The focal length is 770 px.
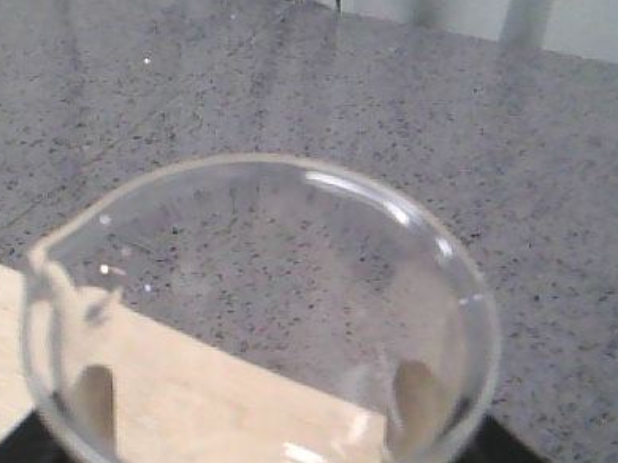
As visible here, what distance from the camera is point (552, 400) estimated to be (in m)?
0.245

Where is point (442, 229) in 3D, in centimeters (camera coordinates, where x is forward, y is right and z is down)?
(30.9, 5.2, -0.1)

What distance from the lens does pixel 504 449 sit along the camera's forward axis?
89 millimetres

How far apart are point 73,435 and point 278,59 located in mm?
374

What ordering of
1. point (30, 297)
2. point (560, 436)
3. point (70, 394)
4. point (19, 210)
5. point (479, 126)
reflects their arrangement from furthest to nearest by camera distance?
1. point (479, 126)
2. point (19, 210)
3. point (560, 436)
4. point (70, 394)
5. point (30, 297)

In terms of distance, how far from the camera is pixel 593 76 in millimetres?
449

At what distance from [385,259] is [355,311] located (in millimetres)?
12

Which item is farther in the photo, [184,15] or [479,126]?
[184,15]

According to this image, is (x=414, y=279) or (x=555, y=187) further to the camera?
(x=555, y=187)

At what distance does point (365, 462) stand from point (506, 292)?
197 millimetres

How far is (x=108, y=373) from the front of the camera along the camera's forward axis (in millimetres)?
88

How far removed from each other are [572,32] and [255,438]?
1.455ft

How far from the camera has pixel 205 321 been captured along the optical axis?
4.23 inches

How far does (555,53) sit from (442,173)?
0.170m

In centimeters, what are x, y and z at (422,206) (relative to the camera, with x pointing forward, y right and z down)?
(32.8, 4.7, -1.0)

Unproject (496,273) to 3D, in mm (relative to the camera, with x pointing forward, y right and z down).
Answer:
(295, 70, 15)

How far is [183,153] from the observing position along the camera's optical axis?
0.350m

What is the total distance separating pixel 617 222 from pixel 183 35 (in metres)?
0.268

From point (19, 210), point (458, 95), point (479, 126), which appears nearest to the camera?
point (19, 210)

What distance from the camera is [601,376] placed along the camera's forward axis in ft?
0.839

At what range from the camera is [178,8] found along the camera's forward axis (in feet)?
1.626

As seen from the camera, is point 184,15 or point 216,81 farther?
point 184,15

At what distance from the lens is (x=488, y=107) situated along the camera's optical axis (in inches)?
16.12
